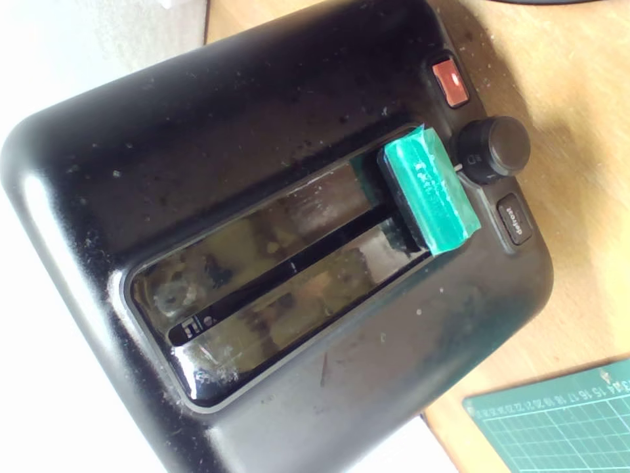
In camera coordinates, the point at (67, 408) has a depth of 0.50m.
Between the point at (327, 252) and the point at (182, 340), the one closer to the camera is the point at (182, 340).
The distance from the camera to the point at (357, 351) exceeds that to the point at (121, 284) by 0.04m.
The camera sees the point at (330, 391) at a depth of 0.20m.
